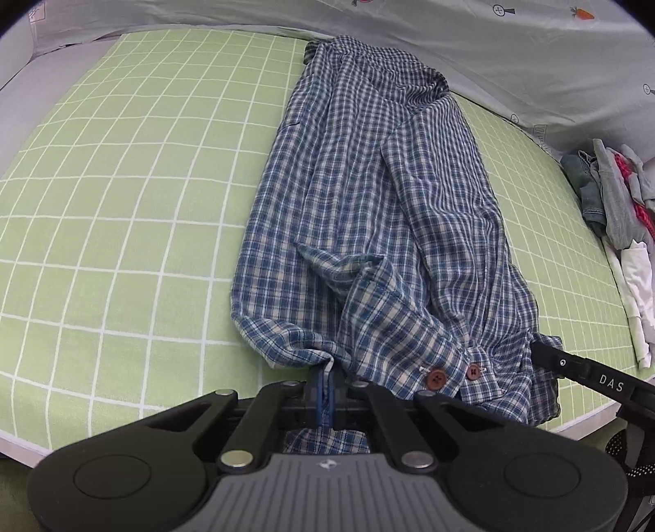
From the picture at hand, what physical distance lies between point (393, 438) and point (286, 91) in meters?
0.408

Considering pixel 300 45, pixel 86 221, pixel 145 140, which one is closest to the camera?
pixel 86 221

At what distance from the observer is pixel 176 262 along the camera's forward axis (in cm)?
21.8

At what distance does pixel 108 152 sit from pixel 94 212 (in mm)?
81

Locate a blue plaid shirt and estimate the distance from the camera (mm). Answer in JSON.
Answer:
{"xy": [369, 205], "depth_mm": 270}

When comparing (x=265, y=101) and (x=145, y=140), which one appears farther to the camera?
(x=265, y=101)

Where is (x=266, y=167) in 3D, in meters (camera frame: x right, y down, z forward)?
(-0.056, -0.118, 0.255)

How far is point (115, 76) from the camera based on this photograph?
267 millimetres

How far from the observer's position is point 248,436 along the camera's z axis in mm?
68

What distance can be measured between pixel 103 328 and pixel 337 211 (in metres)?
0.217

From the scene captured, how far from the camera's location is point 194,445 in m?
0.063

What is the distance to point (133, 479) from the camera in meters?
0.046

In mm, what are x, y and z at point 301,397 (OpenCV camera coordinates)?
(-10, 35, 105)

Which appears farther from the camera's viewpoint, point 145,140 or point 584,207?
point 584,207

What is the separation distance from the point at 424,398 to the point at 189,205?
238mm

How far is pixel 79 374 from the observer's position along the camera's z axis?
0.165m

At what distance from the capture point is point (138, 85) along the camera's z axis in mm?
271

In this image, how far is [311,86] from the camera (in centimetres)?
30.2
